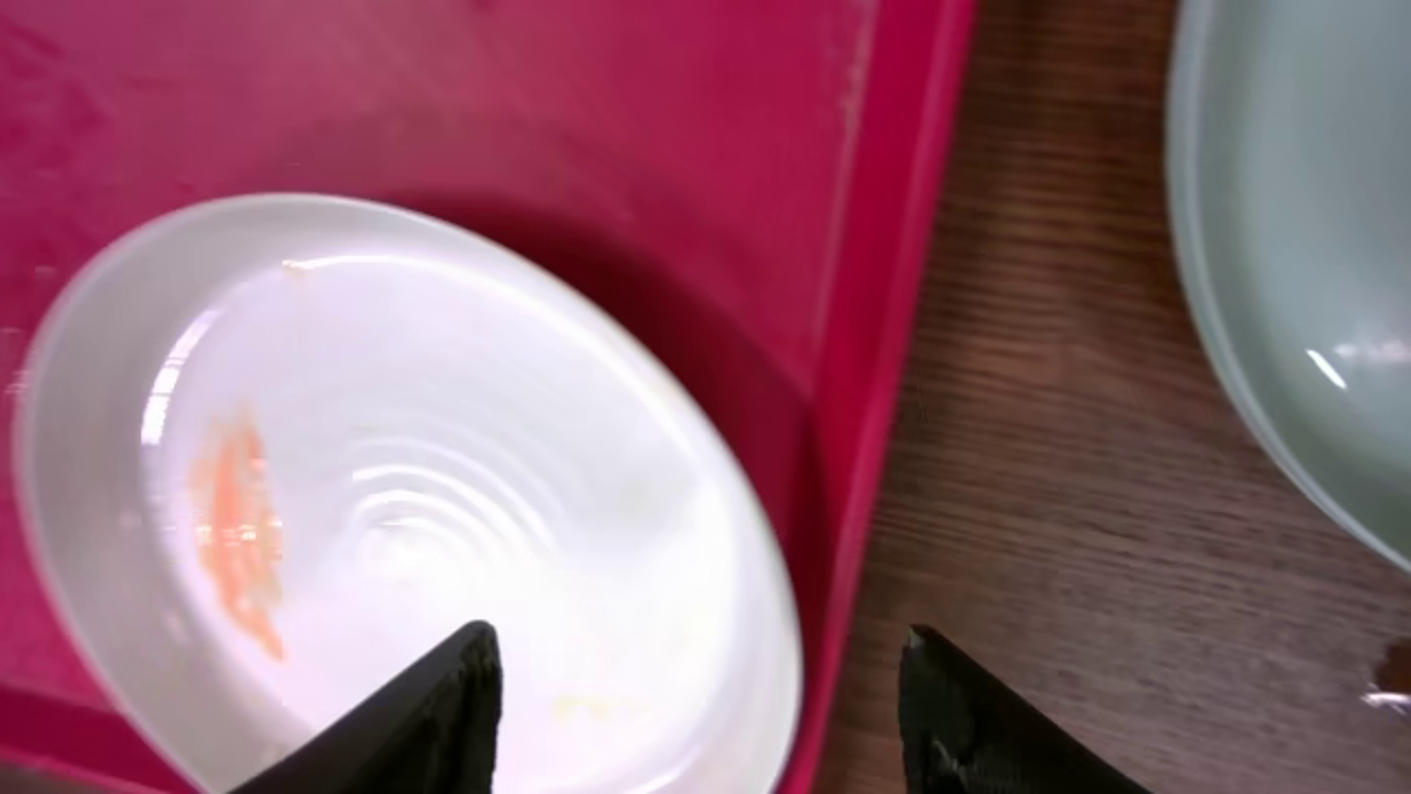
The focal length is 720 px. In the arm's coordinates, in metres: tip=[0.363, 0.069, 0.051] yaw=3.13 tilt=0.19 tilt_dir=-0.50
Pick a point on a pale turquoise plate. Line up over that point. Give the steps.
Pale turquoise plate: at (1301, 243)
Spot straight below the gripper: (746, 475)
Error right in the picture ≈ 0.089 m
Error up in the picture ≈ 0.049 m
Picture right, in the arm's axes = (cos(yaw), sin(yaw)) = (cos(3.13), sin(3.13)) = (-1.000, 0.012)
Picture up, in the arm's axes = (-sin(yaw), cos(yaw)) = (-0.012, -1.000)
Move = error right × picture right + error up × picture up = 0.089 × (-1.000, 0.012) + 0.049 × (-0.012, -1.000) = (-0.090, -0.048) m
Target = tip + move = (0.363, 0.069) + (-0.090, -0.048) = (0.273, 0.021) m
Length of the move = √((-0.090)² + (-0.048)²) = 0.102 m
Already lined up (within 0.02 m)? 0.102 ≥ 0.02, so no
